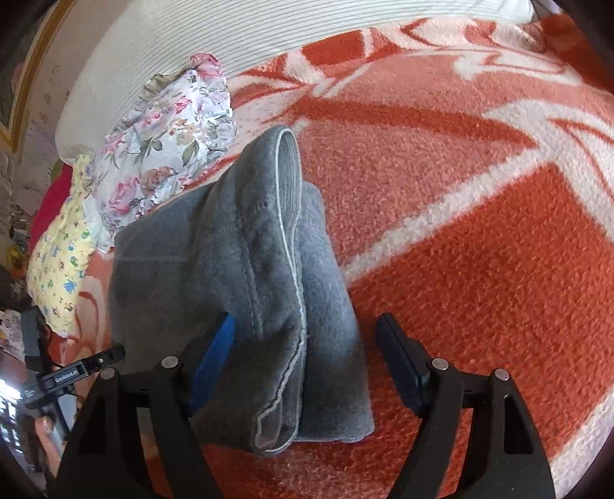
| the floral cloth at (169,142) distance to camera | 32.1 cm |
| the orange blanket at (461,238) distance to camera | 11.9 cm |
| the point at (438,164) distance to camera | 14.6 cm |
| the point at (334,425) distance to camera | 8.5 cm |
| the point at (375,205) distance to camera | 15.7 cm |
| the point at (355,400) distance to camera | 9.1 cm |
